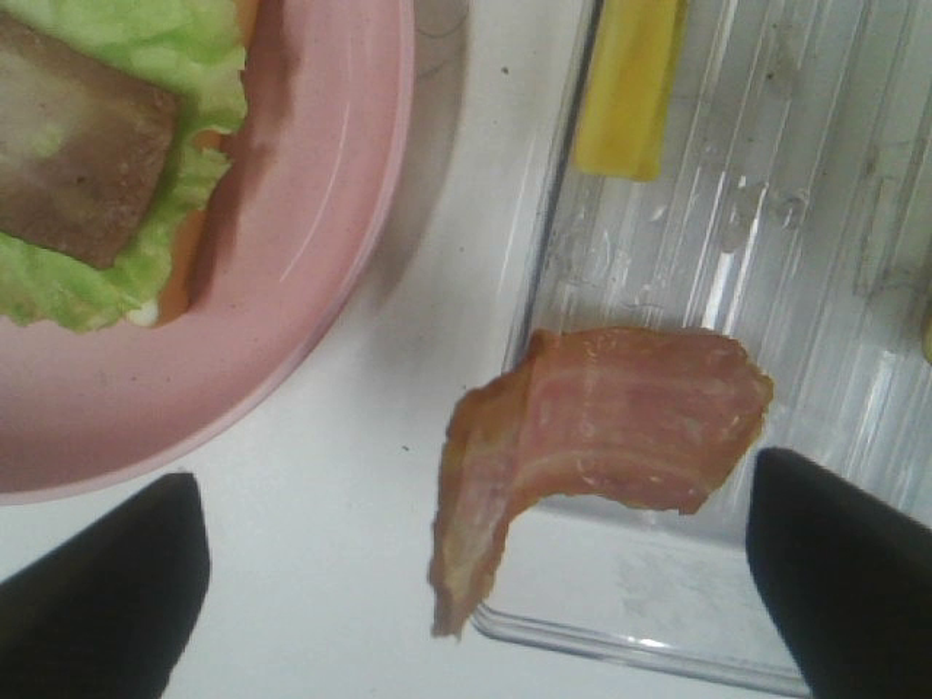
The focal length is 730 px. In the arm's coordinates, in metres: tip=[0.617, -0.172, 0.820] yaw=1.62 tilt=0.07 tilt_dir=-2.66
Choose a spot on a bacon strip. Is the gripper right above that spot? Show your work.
Bacon strip: at (632, 415)
Going straight down, the gripper lands at: (467, 511)
Error right in the picture: about 0.042 m
Error up in the picture: about -0.010 m (measured in the arm's xy plane; from this camera angle, the point appears above the landing spot)
Picture right, in the arm's axes = (cos(yaw), sin(yaw)) = (cos(1.62), sin(1.62)) = (-0.049, 0.999)
Picture up, in the arm's axes = (-sin(yaw), cos(yaw)) = (-0.999, -0.049)
Move = error right * picture right + error up * picture up = 0.042 * (-0.049, 0.999) + (-0.010) * (-0.999, -0.049) = (0.008, 0.042) m
New position = tip + move = (0.617, -0.172) + (0.008, 0.042) = (0.625, -0.130) m
Length of the move = sqrt(0.008^2 + 0.042^2) = 0.043 m
Lined up (within 0.02 m)? 0.043 >= 0.02, so no
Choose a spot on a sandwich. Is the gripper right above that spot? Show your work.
Sandwich: at (124, 93)
Going straight down, the gripper lands at: (467, 511)
Error right in the picture: about -0.074 m
Error up in the picture: about 0.065 m
Picture right, in the arm's axes = (cos(yaw), sin(yaw)) = (cos(1.62), sin(1.62)) = (-0.049, 0.999)
Picture up, in the arm's axes = (-sin(yaw), cos(yaw)) = (-0.999, -0.049)
Move = error right * picture right + error up * picture up = -0.074 * (-0.049, 0.999) + 0.065 * (-0.999, -0.049) = (-0.061, -0.077) m
New position = tip + move = (0.617, -0.172) + (-0.061, -0.077) = (0.556, -0.249) m
Length of the move = sqrt((-0.061)^2 + (-0.077)^2) = 0.098 m
Lined up (within 0.02 m)? 0.098 >= 0.02, so no
